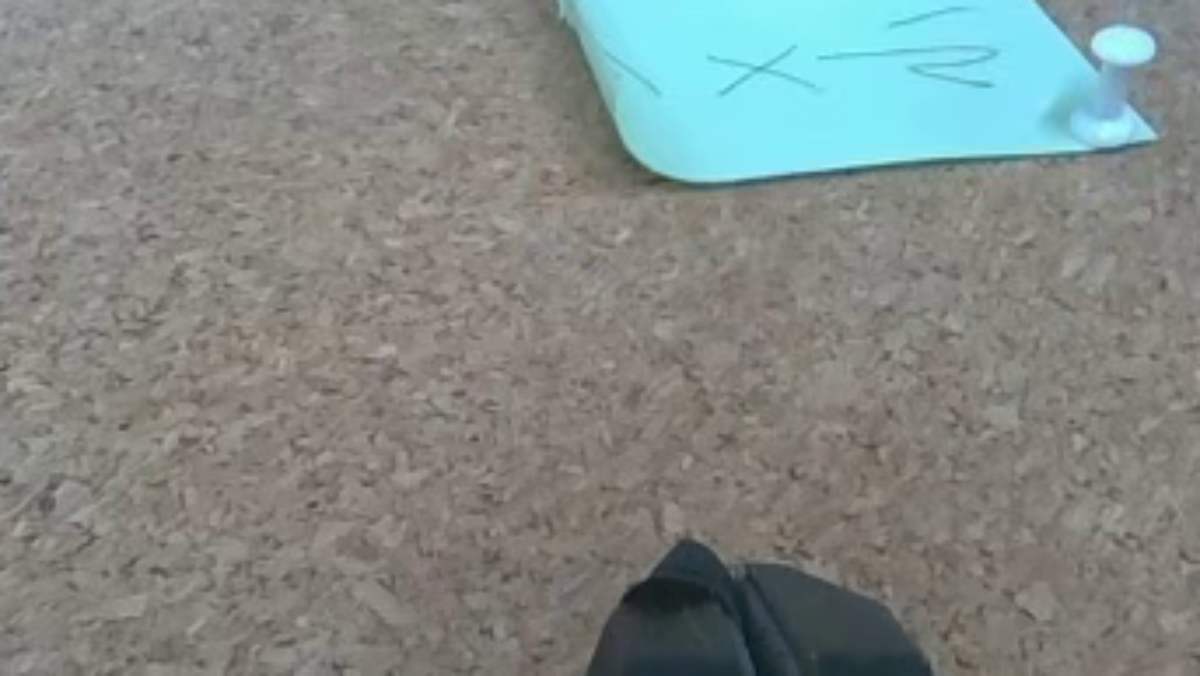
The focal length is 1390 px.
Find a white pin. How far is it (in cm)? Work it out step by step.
Position in the image: (1124, 50)
Edges: (1093, 146), (1129, 29)
Size in pixels = sqrt((1129 - 1093)^2 + (146 - 29)^2) = 122 px
Real size ≈ 1.4 cm
Distance from the camera = focal length * real size / size in pixels = 1390 * 1.4 / 122 = 16.0 cm
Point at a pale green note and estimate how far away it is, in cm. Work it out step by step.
Position in the image: (876, 50)
Edges: (560, 11), (1078, 94)
Size in pixels = sqrt((1078 - 560)^2 + (94 - 11)^2) = 525 px
Real size ≈ 6.3 cm
Distance from the camera = focal length * real size / size in pixels = 1390 * 6.3 / 525 = 16.7 cm
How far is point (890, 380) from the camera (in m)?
0.130
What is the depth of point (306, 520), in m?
0.112
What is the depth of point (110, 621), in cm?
10.4
